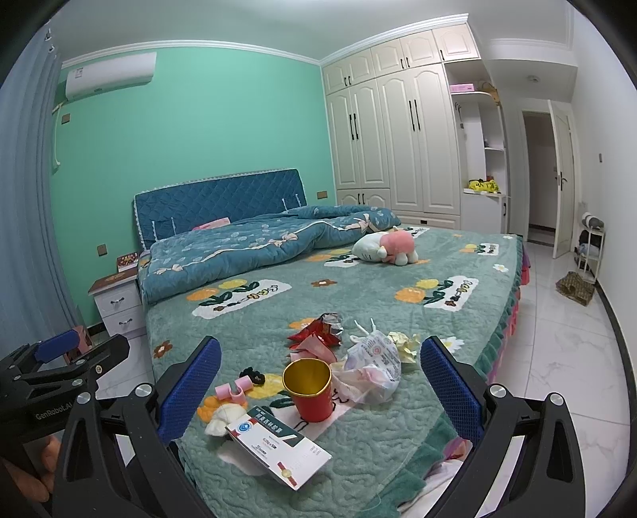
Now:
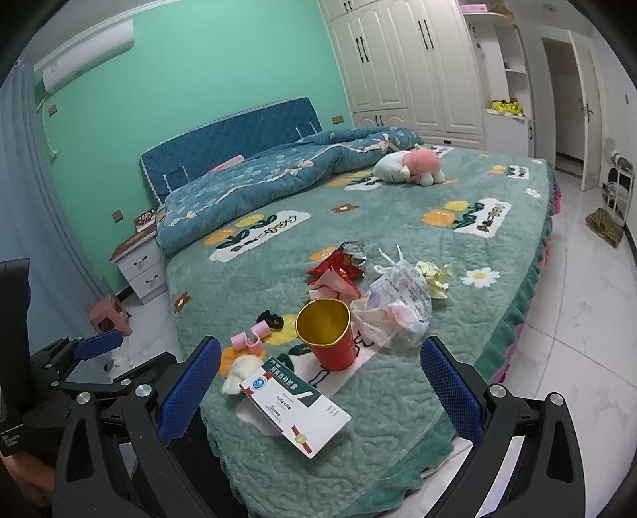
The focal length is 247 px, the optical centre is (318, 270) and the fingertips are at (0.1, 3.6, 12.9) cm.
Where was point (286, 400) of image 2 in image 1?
[271, 441]
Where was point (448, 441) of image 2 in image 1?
[421, 478]
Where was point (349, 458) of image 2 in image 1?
[330, 494]
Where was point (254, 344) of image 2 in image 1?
[238, 395]
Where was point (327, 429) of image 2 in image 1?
[310, 466]
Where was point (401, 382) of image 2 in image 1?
[374, 431]
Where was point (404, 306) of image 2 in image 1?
[377, 369]
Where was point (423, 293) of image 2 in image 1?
[394, 357]
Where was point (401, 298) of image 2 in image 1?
[374, 362]
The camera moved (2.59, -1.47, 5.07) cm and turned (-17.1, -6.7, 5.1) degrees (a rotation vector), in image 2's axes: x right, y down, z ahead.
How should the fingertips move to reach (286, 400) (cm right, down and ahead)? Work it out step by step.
In image 1: (271, 441)
Lens distortion: too large to triangulate
Depth ≈ 24.2 cm
Right of the camera ≈ -3.5 cm
Down from the camera ≈ 14.2 cm
From the fingertips = (right, down, depth) - fingertips = (-3.5, 14.2, 24.2) - (0.1, 3.6, 12.9) = (-3.6, 10.6, 11.3) cm
Between the fingers? no
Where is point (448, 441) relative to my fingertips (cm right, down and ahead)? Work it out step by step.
In image 1: (421, 478)
Lens distortion: too large to triangulate
Depth ≈ 19.0 cm
Right of the camera ≈ 14.1 cm
Down from the camera ≈ 18.5 cm
From the fingertips = (right, down, depth) - fingertips = (14.1, 18.5, 19.0) - (0.1, 3.6, 12.9) = (14.0, 14.9, 6.1) cm
Between the fingers? no
